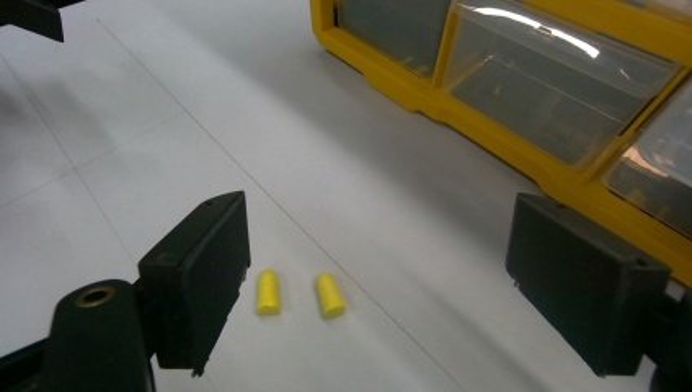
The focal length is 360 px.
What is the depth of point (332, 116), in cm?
29.2
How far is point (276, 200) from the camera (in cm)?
24.6
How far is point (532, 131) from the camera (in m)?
0.233
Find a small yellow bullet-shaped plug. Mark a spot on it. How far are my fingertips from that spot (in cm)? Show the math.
Where the fingertips would meet: pixel (373, 216), depth ≈ 11.2 cm
Small yellow bullet-shaped plug: pixel (332, 304), depth ≈ 19.2 cm
Forward = object depth - fingertip depth = 19.2 - 11.2 = 8.0 cm
Right of the fingertips ≈ -1.6 cm
Down from the fingertips ≈ 5.2 cm
Total distance = sqrt(forward^2 + right^2 + down^2) = sqrt(8.0^2 + (-1.6)^2 + 5.2^2) = 9.7 cm
